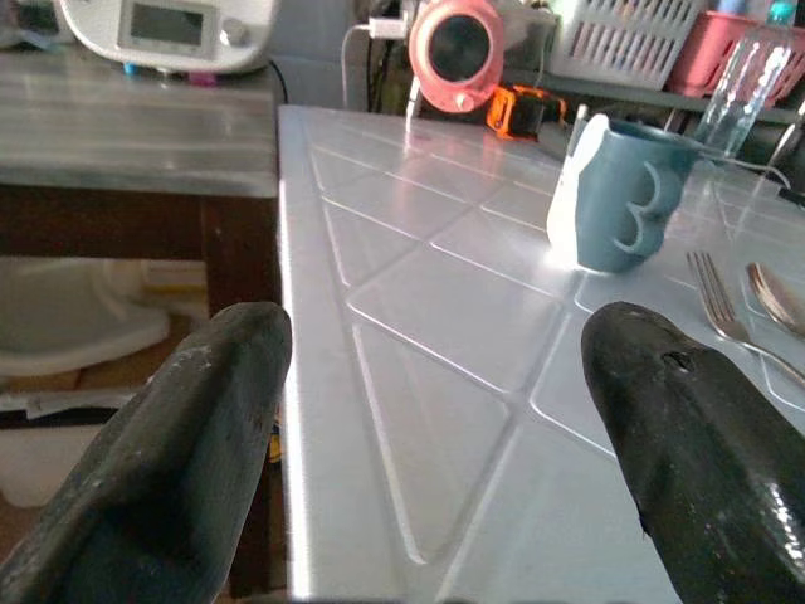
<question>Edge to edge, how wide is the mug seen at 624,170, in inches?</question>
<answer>Something like 2.9 in.</answer>
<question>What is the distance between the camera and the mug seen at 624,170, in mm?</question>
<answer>303 mm, roughly.</answer>
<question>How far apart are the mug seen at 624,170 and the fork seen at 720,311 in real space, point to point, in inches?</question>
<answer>They're about 4.4 in apart.</answer>
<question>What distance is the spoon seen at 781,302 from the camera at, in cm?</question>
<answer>The camera is 32.7 cm from the spoon seen at 781,302.</answer>
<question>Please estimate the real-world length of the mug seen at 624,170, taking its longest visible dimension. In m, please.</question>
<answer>Maybe 0.108 m.</answer>
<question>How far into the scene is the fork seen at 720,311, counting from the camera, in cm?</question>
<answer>Roughly 32.3 cm from the viewpoint.</answer>
